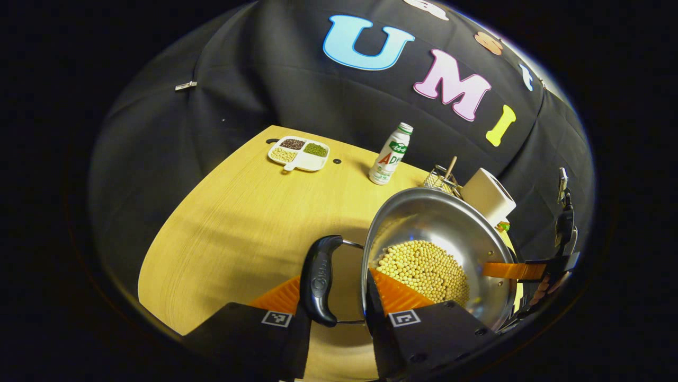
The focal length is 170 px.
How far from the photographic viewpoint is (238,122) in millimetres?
533

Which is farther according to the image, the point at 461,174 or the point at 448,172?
the point at 461,174

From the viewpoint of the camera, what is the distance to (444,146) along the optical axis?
2.009 ft

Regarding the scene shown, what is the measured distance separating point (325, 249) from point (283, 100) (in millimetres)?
625

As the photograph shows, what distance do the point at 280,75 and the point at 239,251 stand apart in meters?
0.624

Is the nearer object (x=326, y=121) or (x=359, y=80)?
(x=359, y=80)

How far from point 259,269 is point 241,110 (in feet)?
2.071

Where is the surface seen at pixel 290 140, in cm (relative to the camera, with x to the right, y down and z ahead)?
(-15.4, -18.8, 49.0)

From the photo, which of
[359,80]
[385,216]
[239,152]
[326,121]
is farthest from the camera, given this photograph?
[326,121]

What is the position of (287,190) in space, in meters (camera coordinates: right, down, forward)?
(-0.113, -0.008, 0.357)

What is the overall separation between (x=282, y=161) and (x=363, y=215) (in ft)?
0.814

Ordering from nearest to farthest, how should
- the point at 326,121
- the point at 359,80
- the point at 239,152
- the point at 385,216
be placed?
the point at 385,216
the point at 239,152
the point at 359,80
the point at 326,121

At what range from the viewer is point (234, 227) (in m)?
0.249

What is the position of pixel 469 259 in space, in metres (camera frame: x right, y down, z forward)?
(0.237, 0.135, 0.219)

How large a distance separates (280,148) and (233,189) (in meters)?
0.199

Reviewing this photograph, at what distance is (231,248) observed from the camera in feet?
0.724

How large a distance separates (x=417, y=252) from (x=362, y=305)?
171mm

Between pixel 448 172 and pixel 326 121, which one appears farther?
pixel 326 121

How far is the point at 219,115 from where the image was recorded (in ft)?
1.571

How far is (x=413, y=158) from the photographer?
0.675 metres

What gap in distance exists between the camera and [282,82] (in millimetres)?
459

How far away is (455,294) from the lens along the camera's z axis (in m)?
0.170

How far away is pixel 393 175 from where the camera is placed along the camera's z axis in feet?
1.796
